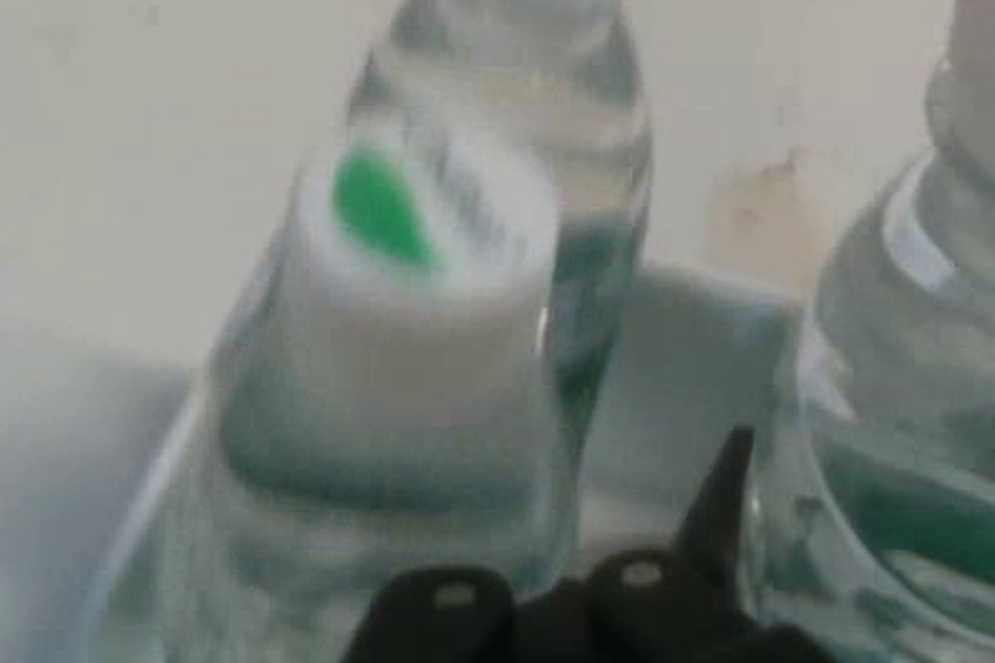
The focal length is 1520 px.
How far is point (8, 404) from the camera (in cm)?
36.6
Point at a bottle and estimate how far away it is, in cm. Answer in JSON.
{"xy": [379, 439], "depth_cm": 18.7}
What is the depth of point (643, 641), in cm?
12.0
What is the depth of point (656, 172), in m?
0.48
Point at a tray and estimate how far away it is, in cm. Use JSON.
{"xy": [691, 371], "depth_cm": 35.6}
